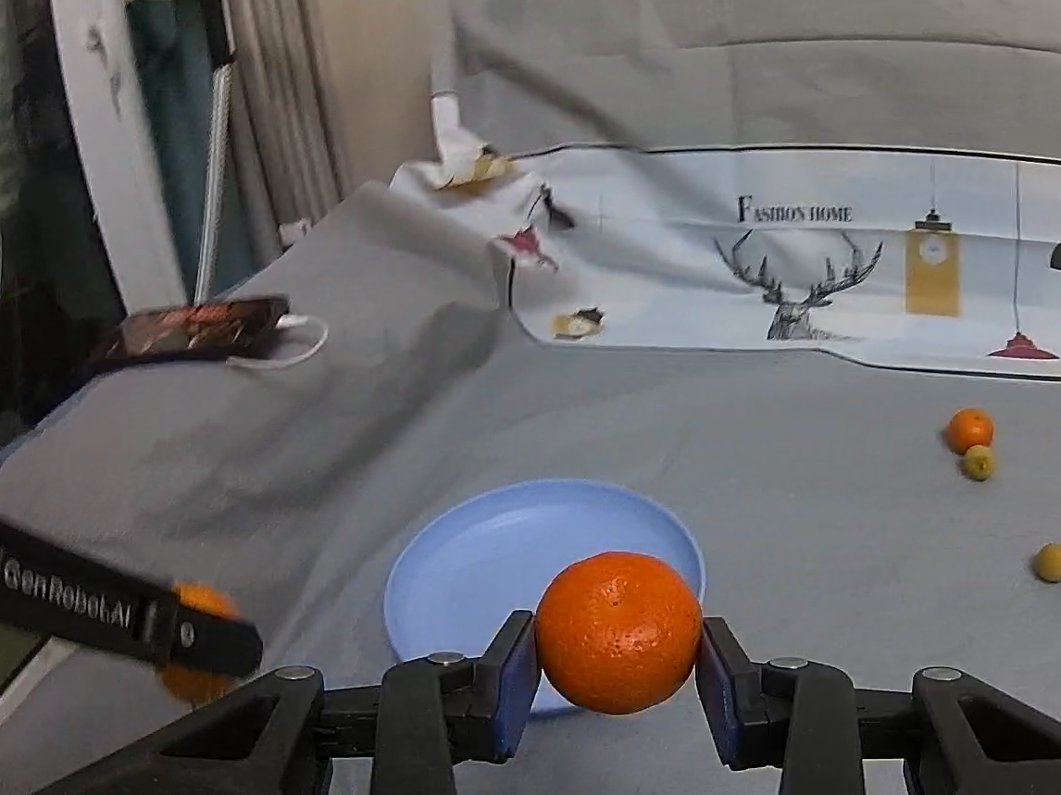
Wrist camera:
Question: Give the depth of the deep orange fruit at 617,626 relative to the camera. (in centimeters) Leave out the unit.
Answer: 12.6

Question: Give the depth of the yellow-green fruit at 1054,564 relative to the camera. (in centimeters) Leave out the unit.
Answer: 38.4

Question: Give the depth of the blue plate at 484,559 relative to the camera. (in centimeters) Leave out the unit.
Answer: 44.8

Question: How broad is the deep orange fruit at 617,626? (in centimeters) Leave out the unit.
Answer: 3.1

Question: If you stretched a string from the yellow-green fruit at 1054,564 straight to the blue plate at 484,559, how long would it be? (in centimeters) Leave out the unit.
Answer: 37.7

